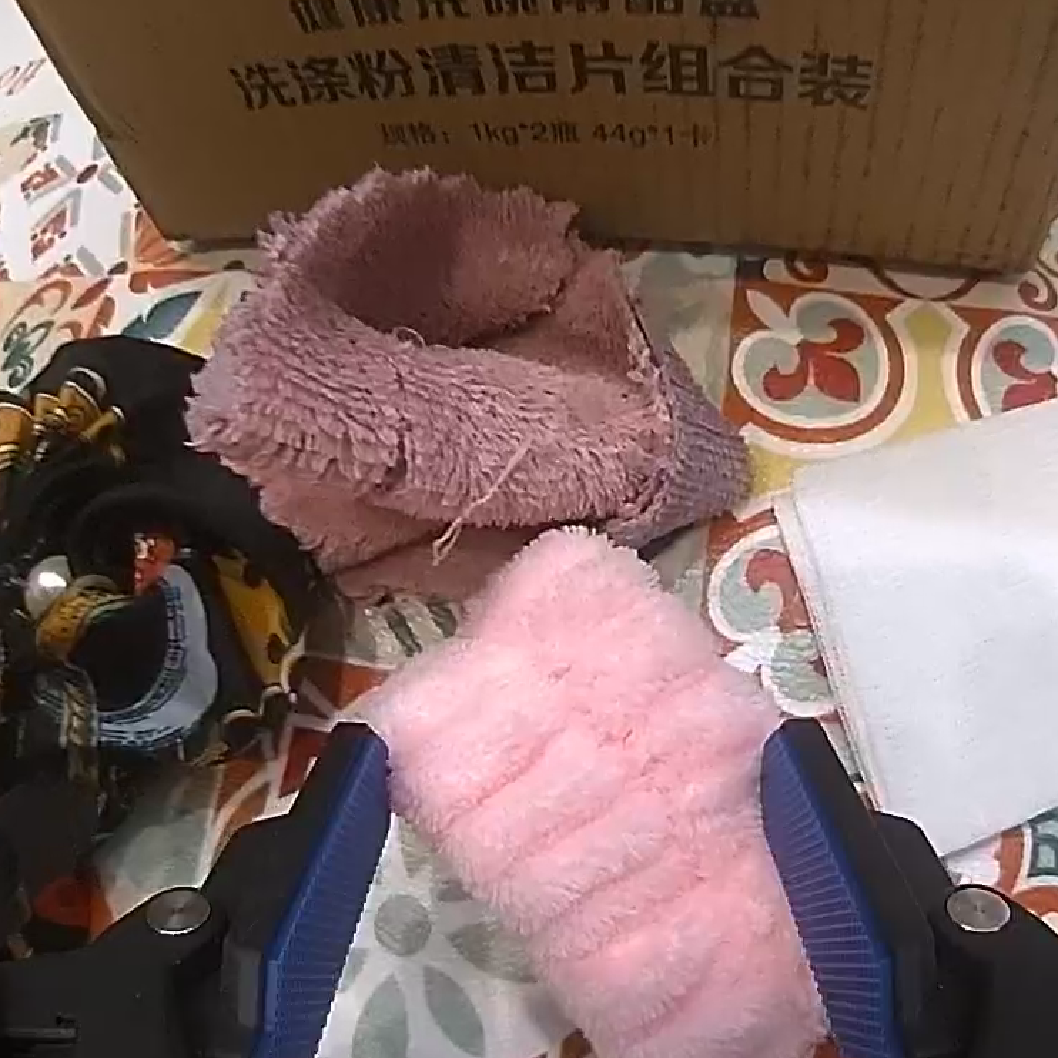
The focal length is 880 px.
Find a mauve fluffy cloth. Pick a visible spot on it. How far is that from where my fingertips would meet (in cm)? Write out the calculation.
Where the fingertips would meet: pixel (581, 752), depth ≈ 12.9 cm
Mauve fluffy cloth: pixel (437, 361), depth ≈ 12.8 cm
Forward = object depth − fingertip depth = 12.8 − 12.9 = -0.1 cm
Right of the fingertips ≈ -2.1 cm
Down from the fingertips ≈ -5.9 cm
Distance = √(forward² + right² + down²) = √((-0.1)² + (-2.1)² + (-5.9)²) = 6.3 cm
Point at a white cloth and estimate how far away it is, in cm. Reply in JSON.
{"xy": [1015, 619], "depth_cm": 14.8}
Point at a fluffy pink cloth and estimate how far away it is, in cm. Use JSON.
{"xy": [572, 747], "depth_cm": 11.8}
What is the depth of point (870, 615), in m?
0.153
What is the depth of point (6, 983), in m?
0.065
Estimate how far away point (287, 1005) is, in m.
0.072
